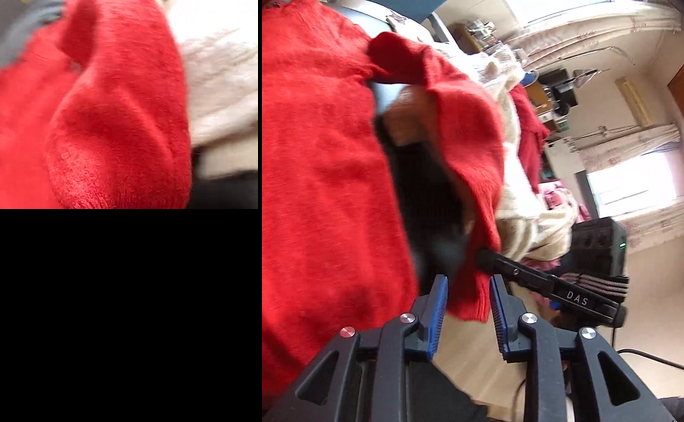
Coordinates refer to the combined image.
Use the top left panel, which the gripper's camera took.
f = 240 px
* **proximity winner point (30, 132) vs point (32, 45):** Point (30, 132).
* **proximity winner point (62, 82) vs point (127, 1):** Point (127, 1).
* **point (107, 73) camera depth:** 10 cm.
* **point (175, 68) distance from viewpoint:** 11 cm.
* **point (75, 108) distance from lens:** 10 cm.
* **estimated 3D distance, point (30, 132) to point (32, 45):** 27 cm.
